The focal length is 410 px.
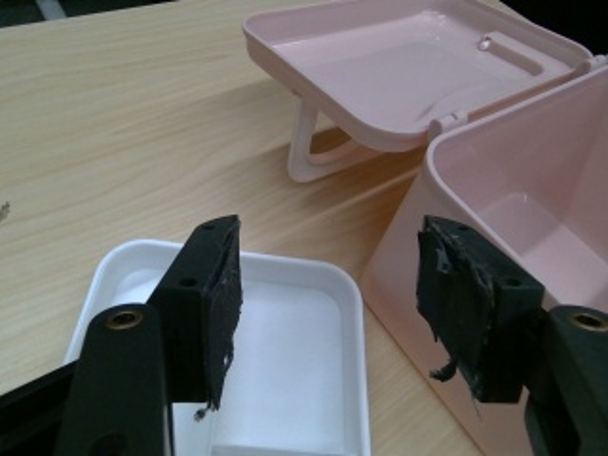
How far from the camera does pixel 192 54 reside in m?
0.411

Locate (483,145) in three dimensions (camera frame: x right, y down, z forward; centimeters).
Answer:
(10.4, -4.8, 24.0)

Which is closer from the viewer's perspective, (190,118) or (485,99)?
(485,99)

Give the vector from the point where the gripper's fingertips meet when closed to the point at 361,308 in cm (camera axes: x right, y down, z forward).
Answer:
(2.8, 4.2, 14.2)

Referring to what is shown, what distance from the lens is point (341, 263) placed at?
29.9cm

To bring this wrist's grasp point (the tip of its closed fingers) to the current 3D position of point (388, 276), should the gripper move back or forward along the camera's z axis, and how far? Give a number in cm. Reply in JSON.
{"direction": "forward", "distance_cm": 13.5}

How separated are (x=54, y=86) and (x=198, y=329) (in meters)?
0.368

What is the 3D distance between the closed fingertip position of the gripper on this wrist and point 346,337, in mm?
161

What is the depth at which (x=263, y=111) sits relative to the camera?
381mm

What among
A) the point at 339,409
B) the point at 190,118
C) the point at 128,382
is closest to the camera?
the point at 128,382

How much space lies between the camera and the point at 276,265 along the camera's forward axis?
0.892 feet

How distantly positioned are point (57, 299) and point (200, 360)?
21.7 centimetres

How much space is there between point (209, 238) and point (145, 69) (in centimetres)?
35.4

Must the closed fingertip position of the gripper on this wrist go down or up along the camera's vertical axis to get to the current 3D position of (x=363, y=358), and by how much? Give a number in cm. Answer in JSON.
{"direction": "down", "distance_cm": 6.7}

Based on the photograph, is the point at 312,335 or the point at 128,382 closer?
the point at 128,382

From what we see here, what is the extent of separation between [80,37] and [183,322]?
0.429 m

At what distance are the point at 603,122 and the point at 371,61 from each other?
17.4cm

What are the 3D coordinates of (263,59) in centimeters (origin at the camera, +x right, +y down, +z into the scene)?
(-2.7, -11.0, 26.8)

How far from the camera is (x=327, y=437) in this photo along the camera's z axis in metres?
0.230

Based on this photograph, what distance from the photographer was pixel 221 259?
0.085m

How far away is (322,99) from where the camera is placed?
236mm

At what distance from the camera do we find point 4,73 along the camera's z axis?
13.74 inches

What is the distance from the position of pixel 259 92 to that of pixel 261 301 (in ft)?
0.716

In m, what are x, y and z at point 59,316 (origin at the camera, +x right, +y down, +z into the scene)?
(-0.145, 0.053, 0.241)

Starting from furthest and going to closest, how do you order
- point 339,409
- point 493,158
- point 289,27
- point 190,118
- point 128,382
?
point 190,118 > point 289,27 > point 493,158 > point 339,409 > point 128,382

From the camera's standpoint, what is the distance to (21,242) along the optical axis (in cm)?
26.3

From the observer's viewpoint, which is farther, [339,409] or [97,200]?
[97,200]
